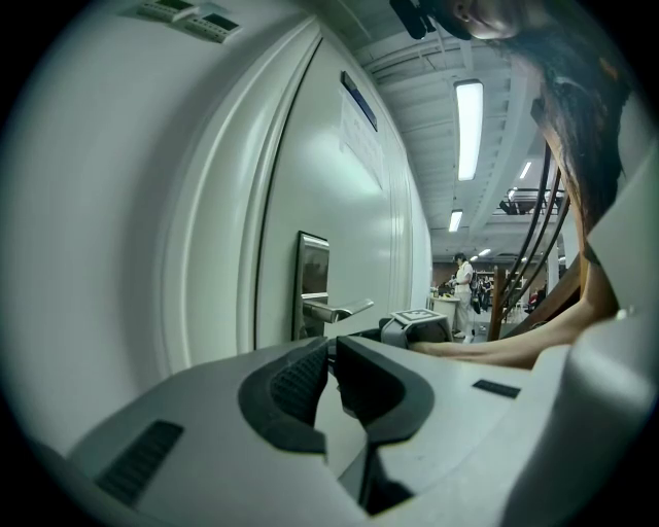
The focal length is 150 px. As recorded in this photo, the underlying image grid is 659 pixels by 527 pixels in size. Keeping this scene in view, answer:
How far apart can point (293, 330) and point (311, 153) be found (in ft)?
1.051

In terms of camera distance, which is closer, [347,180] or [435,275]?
[347,180]

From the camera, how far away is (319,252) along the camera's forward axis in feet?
0.884

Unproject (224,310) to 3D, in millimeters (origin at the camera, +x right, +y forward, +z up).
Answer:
(-115, 147, -53)

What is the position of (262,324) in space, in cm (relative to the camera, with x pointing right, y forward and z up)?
(-9.3, 19.2, -8.5)

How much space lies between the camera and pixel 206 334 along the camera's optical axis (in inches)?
4.90

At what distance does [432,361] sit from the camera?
0.203 feet

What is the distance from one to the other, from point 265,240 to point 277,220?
0.035 meters

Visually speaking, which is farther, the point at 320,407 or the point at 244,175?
the point at 320,407

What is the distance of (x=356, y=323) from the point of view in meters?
0.400

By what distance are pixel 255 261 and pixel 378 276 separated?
42.6 centimetres

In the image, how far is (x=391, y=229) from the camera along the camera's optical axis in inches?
25.56

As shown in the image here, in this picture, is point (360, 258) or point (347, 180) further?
point (360, 258)

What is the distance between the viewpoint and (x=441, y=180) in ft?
6.165

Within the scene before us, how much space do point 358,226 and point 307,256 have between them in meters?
0.214

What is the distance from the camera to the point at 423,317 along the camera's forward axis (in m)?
0.190

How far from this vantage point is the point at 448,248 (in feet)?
11.345

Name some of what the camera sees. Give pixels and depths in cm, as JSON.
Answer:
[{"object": "lock plate", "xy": [312, 270], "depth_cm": 25.4}, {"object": "person", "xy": [462, 283], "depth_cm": 221.2}]
